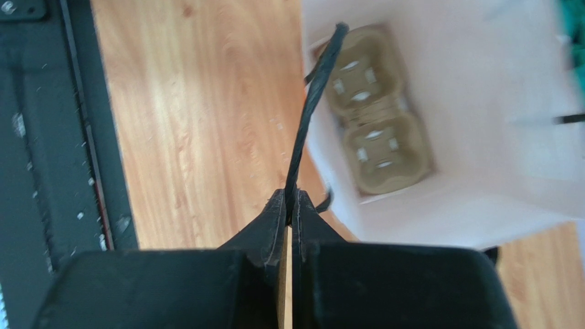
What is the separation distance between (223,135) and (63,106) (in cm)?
20.0

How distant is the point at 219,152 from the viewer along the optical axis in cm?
40.4

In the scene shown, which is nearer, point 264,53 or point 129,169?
point 129,169

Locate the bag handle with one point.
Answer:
(314, 103)

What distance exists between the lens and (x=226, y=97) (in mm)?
406

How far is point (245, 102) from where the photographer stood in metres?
0.411

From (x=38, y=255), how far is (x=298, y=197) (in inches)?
15.47

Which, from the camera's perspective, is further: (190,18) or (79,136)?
(190,18)

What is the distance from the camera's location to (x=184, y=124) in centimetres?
39.5

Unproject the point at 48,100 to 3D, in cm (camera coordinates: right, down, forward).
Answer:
(-29.8, -7.8, 36.2)

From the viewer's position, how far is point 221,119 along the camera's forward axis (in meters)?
0.404

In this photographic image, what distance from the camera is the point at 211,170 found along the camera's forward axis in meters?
0.401

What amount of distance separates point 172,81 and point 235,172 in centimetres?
14.8

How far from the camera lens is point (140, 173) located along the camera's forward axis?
384 mm

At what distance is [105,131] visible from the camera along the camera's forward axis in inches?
14.90

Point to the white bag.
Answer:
(481, 68)

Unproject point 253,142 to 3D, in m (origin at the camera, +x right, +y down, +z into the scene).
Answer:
(-0.049, -0.029, 0.413)

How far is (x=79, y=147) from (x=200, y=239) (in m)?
0.193
